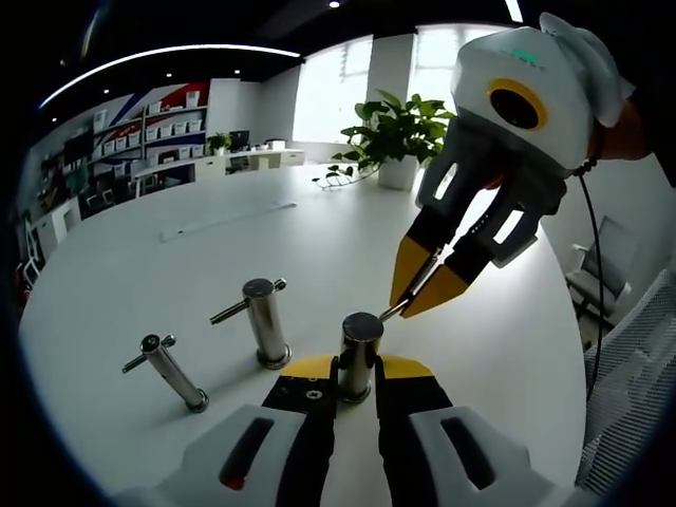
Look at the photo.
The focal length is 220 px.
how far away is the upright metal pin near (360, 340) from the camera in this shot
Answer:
3.9 inches
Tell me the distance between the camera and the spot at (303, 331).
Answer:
6.9 inches
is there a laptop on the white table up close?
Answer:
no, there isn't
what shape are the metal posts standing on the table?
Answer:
cylindrical
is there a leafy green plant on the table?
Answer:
yes, in a white pot
